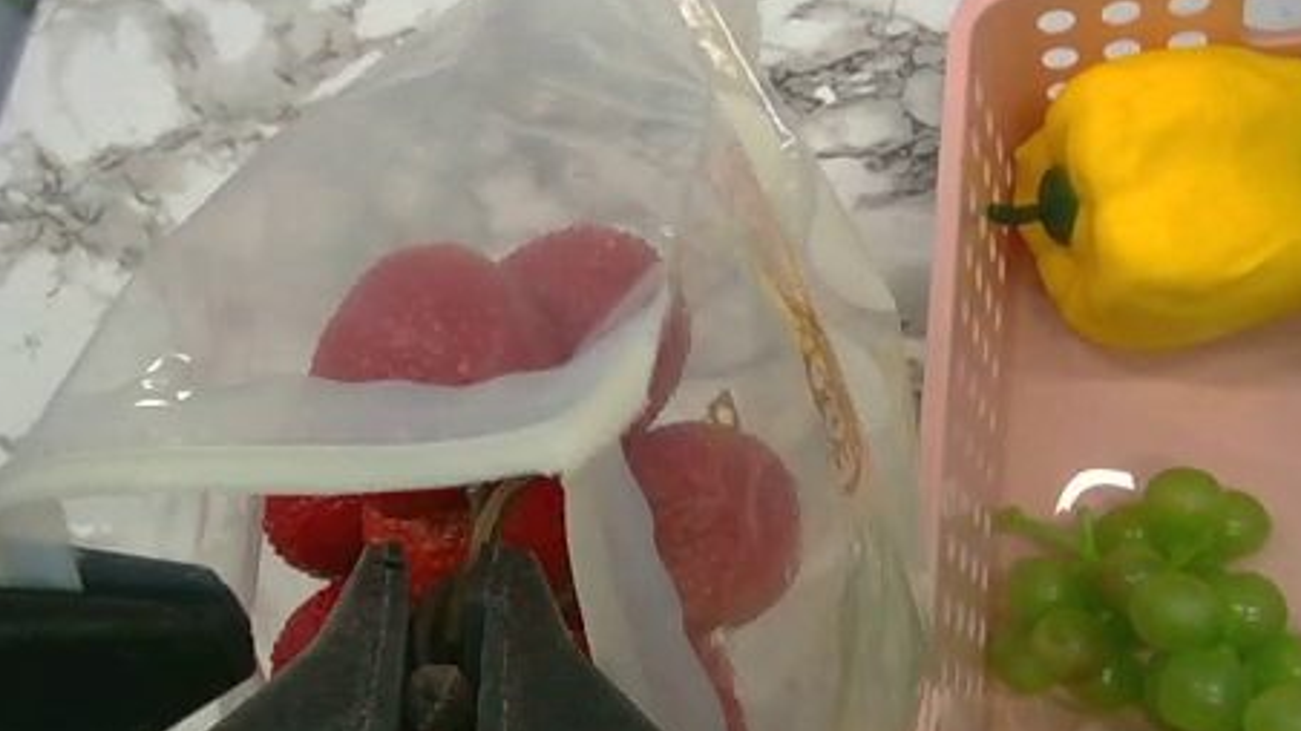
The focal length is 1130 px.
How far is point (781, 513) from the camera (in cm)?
16.6
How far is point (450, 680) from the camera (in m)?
0.12
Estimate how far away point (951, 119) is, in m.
0.28
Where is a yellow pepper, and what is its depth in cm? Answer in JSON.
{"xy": [1204, 194], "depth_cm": 26.1}
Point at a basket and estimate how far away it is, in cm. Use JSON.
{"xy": [1299, 410], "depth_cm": 29.8}
